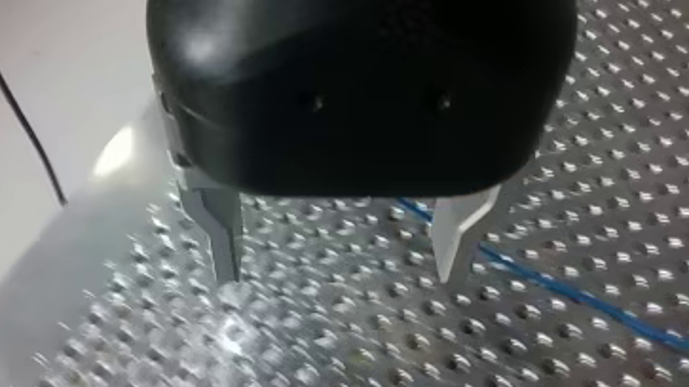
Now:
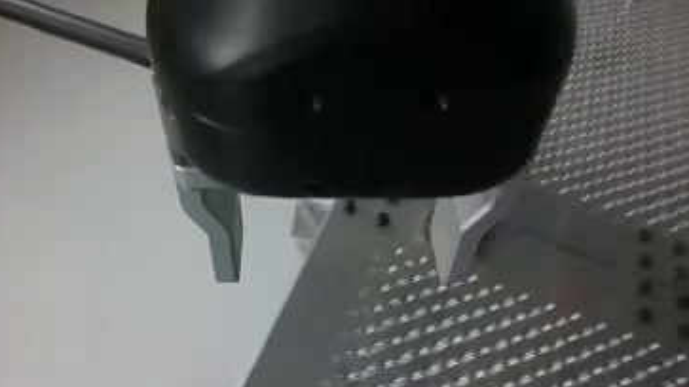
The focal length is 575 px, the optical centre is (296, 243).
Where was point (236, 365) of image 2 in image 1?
out of view
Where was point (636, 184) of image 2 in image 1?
out of view
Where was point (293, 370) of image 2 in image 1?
out of view
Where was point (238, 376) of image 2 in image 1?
out of view
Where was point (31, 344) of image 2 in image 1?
out of view
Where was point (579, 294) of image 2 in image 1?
out of view
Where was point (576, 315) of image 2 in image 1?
out of view
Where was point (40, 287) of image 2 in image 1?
out of view
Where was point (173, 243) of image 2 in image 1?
out of view
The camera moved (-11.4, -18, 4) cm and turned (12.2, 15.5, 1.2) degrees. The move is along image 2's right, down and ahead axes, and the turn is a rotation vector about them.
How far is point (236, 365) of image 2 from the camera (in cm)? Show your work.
In image 1: out of view, so can't triangulate
Depth by eye ≈ 38.3 cm
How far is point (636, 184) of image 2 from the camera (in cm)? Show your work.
In image 1: out of view, so can't triangulate
Depth by eye ≈ 54.4 cm
